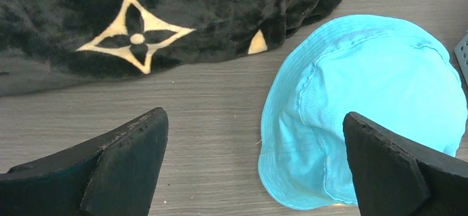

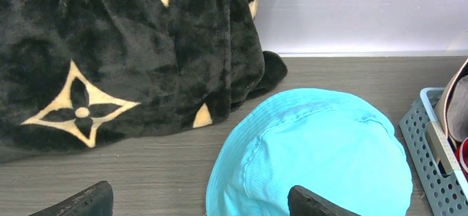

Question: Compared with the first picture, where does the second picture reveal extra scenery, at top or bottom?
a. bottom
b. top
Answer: b

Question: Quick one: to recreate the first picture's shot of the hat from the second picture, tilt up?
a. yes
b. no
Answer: b

